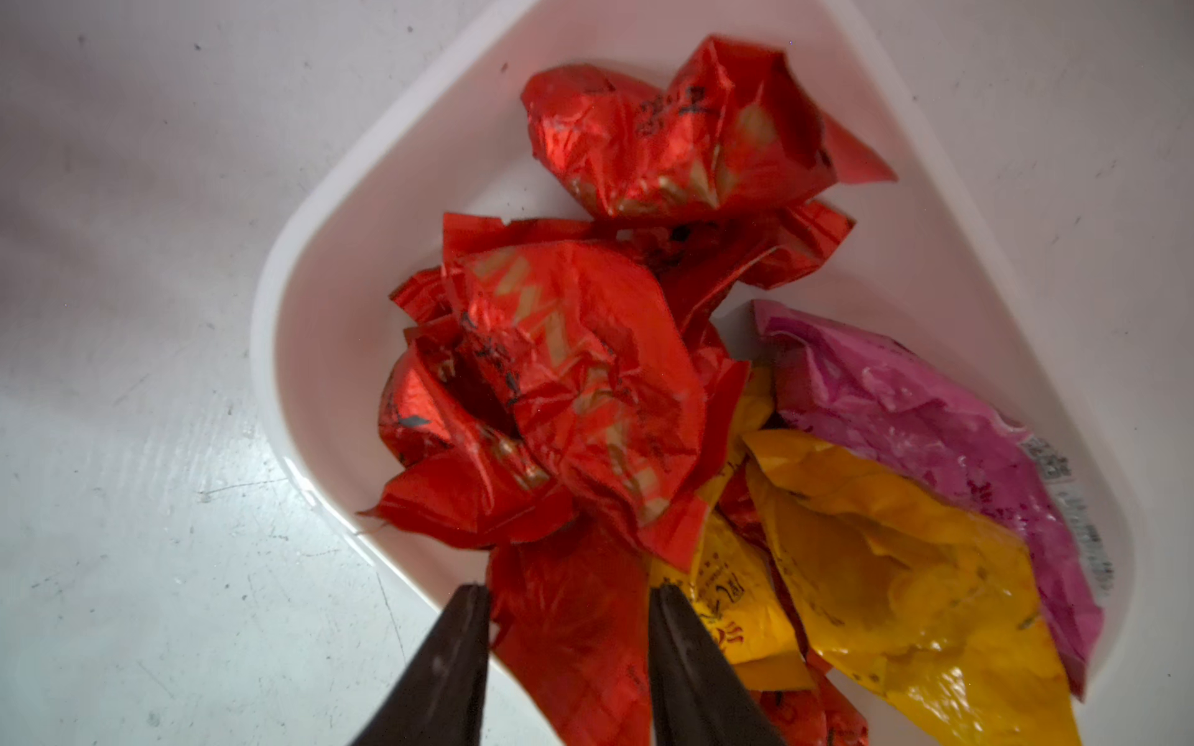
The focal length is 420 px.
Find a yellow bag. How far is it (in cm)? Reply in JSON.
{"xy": [893, 539], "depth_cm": 9.8}
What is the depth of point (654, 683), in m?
0.09
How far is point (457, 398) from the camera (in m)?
0.10
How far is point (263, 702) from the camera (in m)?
0.18
